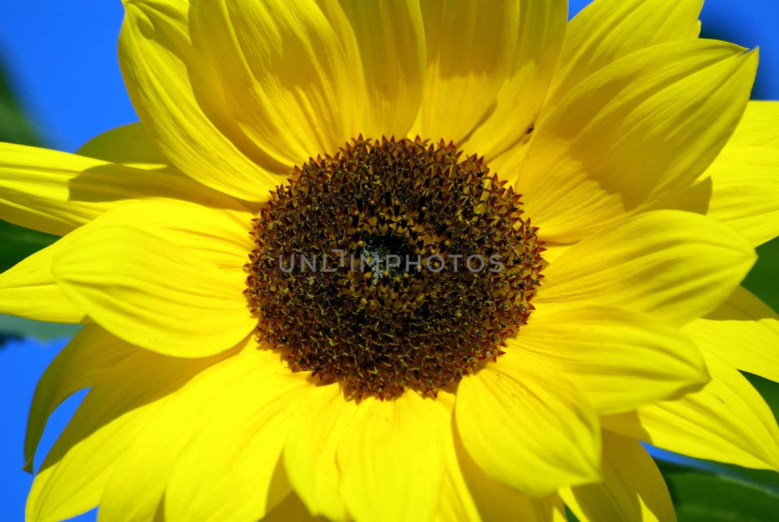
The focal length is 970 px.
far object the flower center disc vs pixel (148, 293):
the flower center disc
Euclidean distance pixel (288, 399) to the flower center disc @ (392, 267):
5.0 centimeters
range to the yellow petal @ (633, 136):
23.2 centimeters
